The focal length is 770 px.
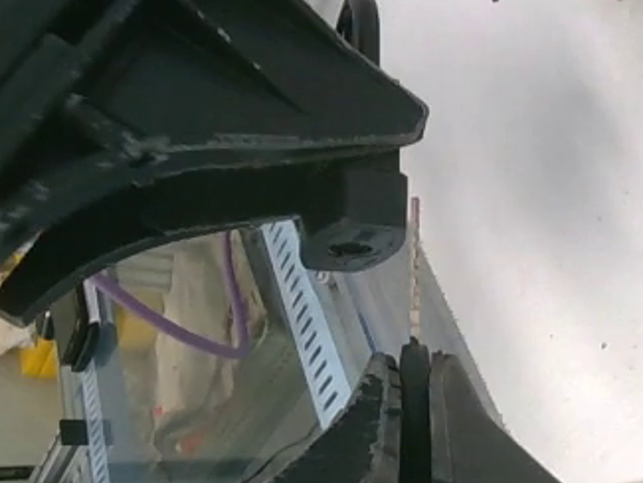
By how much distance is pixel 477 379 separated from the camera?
345 millimetres

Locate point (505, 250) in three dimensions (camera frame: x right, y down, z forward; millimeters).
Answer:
(83, 4, 342)

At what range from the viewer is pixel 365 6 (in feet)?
0.805

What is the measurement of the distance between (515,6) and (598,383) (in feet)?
0.603

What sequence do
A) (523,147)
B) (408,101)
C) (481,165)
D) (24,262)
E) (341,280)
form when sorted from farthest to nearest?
(341,280) → (481,165) → (523,147) → (24,262) → (408,101)

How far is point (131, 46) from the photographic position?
203 mm

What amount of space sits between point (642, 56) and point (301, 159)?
6.37 inches

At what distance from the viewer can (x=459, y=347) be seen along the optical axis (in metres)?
0.359

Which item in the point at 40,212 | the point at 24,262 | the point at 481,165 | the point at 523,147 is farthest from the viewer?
the point at 481,165

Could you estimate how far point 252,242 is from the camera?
1.878 ft

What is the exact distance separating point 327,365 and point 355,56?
0.884 ft

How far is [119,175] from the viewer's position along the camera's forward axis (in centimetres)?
19.1

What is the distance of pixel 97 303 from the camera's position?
837 mm

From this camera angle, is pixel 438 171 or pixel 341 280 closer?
pixel 438 171

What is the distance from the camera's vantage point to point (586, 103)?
0.315 meters

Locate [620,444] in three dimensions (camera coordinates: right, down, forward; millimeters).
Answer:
(112, 76, 274)

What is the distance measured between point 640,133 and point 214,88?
0.172 m

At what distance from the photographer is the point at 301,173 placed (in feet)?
0.899

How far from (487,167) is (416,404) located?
0.261 meters

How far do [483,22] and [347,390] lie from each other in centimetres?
21.1

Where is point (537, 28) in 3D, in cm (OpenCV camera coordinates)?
(9.9, -9.8, 34.7)

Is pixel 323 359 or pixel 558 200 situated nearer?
pixel 558 200

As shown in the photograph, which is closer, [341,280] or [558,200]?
[558,200]
